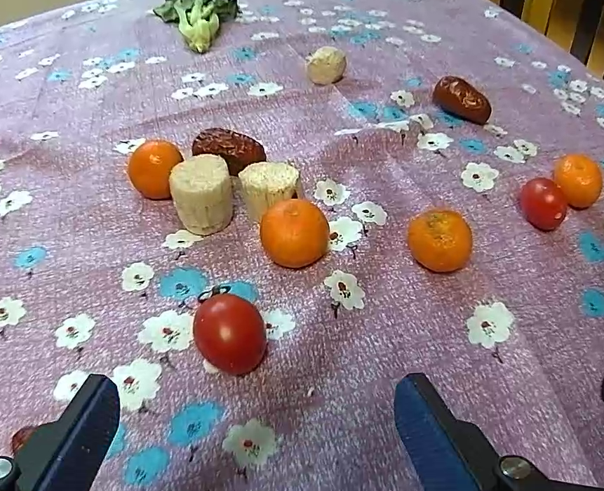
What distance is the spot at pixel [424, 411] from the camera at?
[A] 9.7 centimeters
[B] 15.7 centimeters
[A]

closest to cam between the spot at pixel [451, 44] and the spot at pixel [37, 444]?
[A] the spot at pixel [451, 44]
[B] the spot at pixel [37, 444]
[B]

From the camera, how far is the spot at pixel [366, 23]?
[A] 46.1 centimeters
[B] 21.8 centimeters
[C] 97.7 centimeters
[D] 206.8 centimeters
[A]

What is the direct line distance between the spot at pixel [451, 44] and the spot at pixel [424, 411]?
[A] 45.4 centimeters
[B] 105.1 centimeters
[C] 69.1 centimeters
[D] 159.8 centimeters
[A]

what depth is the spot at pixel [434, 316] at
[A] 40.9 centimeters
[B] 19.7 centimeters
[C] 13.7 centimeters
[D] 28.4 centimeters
[B]

